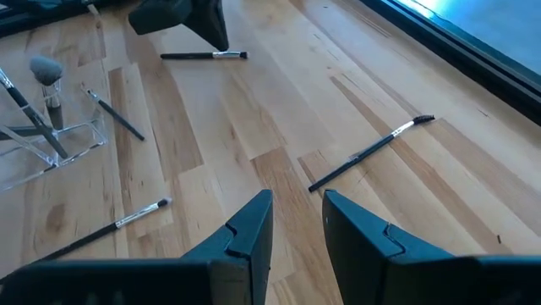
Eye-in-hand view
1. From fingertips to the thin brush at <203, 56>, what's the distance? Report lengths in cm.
34.8 centimetres
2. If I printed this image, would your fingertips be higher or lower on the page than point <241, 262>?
higher
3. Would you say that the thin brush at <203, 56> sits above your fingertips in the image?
yes
